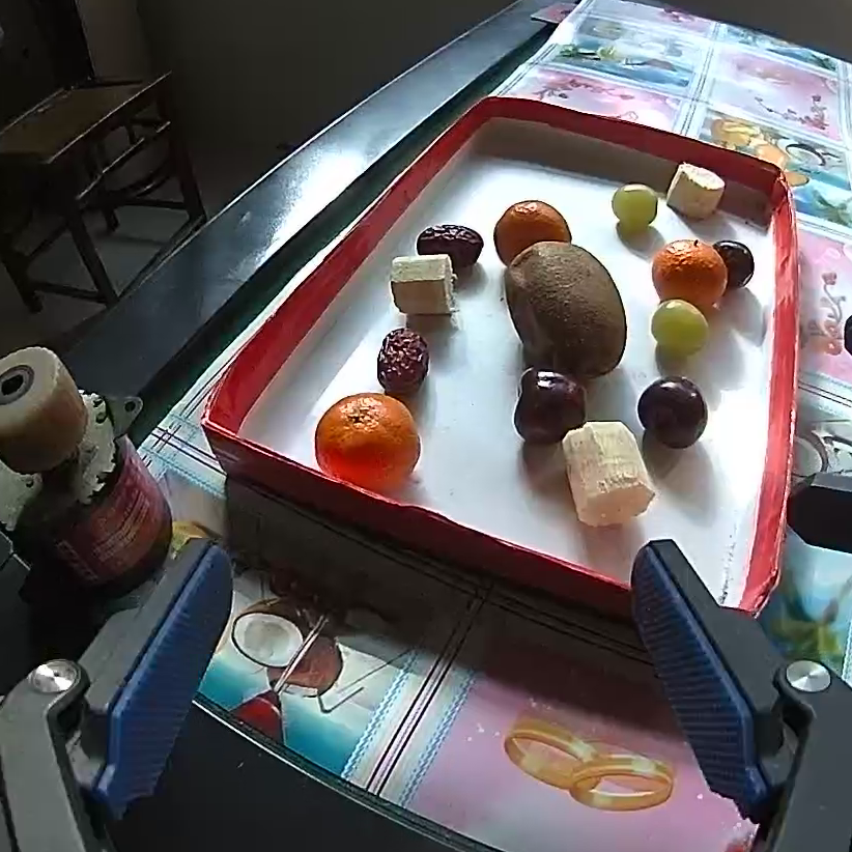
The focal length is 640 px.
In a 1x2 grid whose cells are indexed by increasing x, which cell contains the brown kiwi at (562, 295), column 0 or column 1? column 1
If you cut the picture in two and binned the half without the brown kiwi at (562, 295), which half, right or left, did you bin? left
